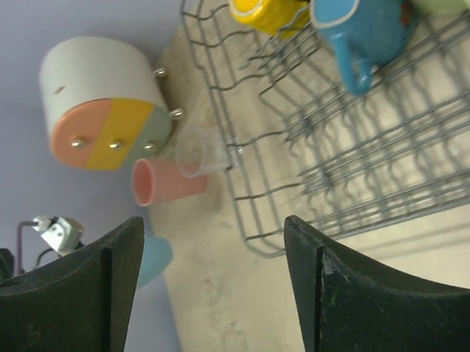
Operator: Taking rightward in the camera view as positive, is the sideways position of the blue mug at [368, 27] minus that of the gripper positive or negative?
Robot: Positive
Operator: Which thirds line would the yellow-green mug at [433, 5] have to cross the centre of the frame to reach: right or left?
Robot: Left
